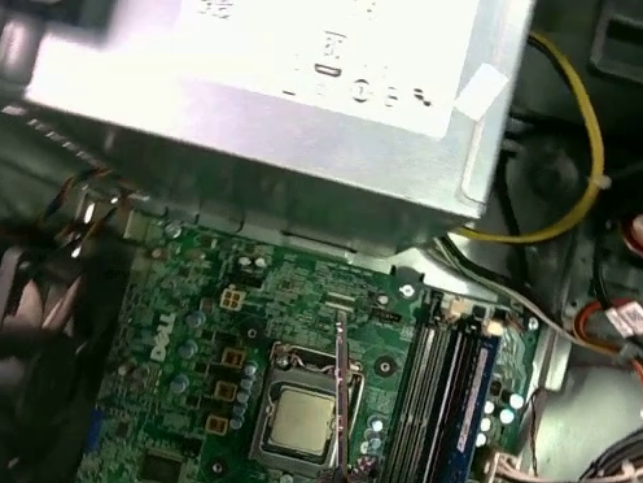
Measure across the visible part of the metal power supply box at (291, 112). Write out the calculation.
Actual size ~ 14.0 cm
Endpoints: (21, 112), (506, 112)
Apparent size = 506 - 21 = 485 px
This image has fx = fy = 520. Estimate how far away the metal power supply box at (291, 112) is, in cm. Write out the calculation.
Distance = focal length * actual size / apparent size = 520 * 14.0 / 485 = 15.0 cm
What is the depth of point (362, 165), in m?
0.142
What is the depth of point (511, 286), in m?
0.282
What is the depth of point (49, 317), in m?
0.176
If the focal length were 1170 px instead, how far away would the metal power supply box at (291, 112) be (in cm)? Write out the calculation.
Distance = focal length * actual size / apparent size = 1170 * 14.0 / 485 = 33.8 cm
